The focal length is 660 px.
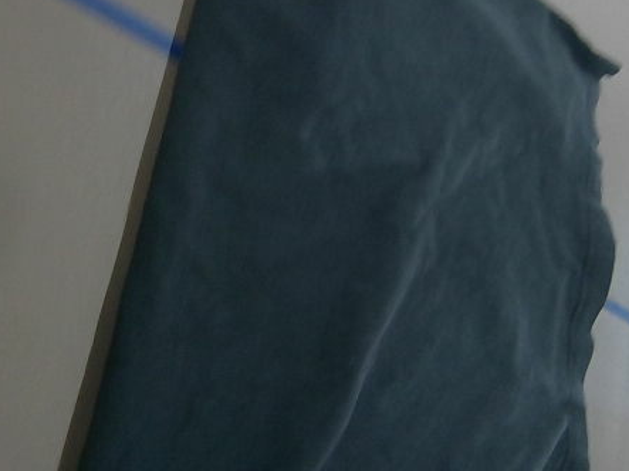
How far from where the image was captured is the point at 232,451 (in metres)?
0.278

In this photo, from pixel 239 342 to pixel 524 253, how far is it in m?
0.231

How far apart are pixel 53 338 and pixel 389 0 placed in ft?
0.820

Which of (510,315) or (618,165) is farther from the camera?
(618,165)

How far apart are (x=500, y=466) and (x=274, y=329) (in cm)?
18.7

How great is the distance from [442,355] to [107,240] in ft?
0.673

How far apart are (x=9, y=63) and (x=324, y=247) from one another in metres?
0.157

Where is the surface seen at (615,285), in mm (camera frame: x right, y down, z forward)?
(242, 41, 526)

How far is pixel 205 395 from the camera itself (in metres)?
0.273

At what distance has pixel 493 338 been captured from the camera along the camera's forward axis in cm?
40.7

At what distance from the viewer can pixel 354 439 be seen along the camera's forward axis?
0.326 meters

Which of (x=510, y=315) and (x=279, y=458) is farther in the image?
(x=510, y=315)

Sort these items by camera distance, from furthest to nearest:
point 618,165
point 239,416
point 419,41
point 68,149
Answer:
point 618,165, point 419,41, point 239,416, point 68,149

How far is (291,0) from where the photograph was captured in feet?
1.037

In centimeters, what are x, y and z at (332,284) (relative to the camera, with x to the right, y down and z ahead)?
(0.9, 2.4, 32.4)

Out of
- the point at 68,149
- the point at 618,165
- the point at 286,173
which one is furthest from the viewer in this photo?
the point at 618,165

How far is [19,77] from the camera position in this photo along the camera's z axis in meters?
0.242

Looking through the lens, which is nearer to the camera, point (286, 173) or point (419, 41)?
point (286, 173)

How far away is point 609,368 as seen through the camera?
20.09 inches

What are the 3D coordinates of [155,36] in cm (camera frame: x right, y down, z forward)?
(-6.6, -8.3, 27.9)

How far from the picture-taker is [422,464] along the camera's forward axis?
354 millimetres

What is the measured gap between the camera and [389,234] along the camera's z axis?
1.155ft

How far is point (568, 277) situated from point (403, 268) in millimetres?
171
